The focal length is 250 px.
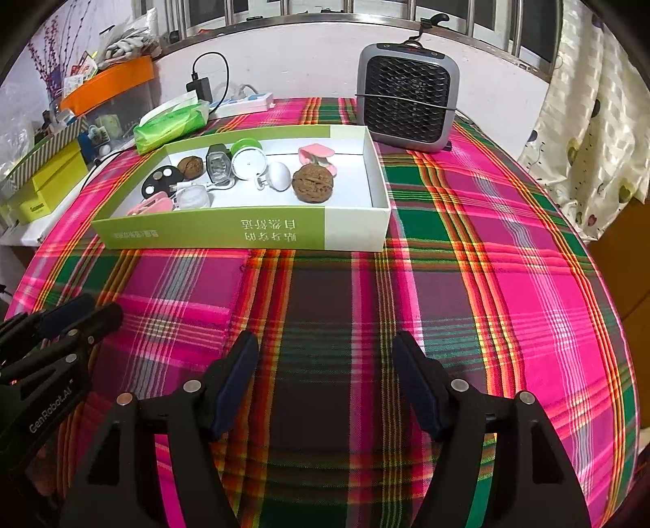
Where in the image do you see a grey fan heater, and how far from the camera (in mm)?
[406, 98], 214 mm

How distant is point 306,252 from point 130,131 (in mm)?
638

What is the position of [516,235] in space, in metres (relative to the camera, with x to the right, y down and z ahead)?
(0.173, -0.033, 0.174)

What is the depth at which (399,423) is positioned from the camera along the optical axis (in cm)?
9.6

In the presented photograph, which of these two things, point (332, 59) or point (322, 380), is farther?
point (332, 59)

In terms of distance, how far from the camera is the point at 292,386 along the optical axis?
0.360 ft

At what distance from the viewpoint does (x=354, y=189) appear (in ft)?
0.667

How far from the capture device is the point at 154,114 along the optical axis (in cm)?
28.9

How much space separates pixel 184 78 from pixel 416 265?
71.0 cm

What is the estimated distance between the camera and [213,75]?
0.431m

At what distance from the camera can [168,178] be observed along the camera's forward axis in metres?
0.203

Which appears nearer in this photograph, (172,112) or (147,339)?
(147,339)

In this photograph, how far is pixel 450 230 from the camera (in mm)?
175

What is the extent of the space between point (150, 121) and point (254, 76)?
0.284 metres

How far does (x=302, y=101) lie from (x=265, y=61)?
0.159 meters

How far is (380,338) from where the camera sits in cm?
12.5

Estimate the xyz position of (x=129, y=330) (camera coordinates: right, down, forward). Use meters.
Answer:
(-0.126, 0.038, 0.124)

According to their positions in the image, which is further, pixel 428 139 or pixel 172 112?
pixel 172 112

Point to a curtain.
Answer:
(589, 122)
